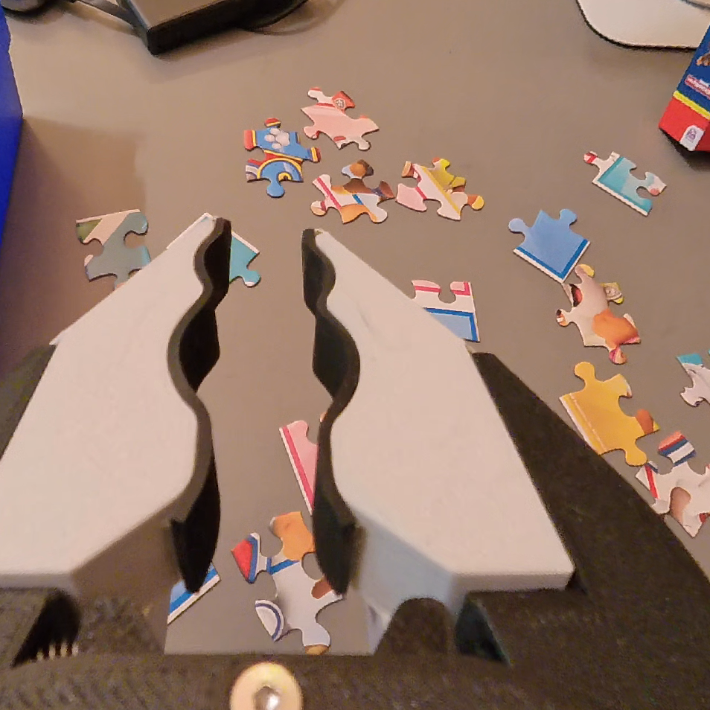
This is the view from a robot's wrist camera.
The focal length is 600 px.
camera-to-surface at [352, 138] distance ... 36.3 centimeters
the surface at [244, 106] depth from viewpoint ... 35.6 centimeters
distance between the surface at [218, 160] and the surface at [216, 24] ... 10.8 centimeters
